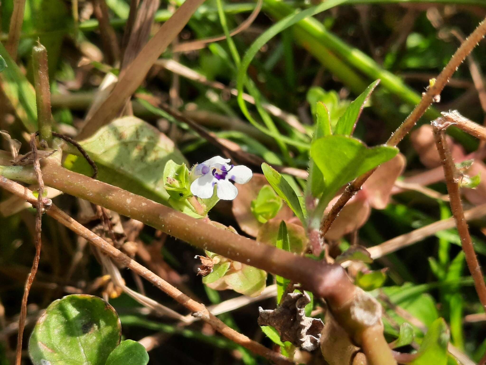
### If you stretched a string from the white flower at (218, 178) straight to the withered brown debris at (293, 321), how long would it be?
Approximately 2.4 cm

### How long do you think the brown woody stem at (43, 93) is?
Approximately 1.6 cm

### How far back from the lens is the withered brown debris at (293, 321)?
Approximately 9.4 cm

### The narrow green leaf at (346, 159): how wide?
Approximately 0.6 cm

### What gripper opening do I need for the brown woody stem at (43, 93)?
Approximately 0.2 cm

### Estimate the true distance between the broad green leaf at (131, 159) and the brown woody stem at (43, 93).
Approximately 1.9 cm

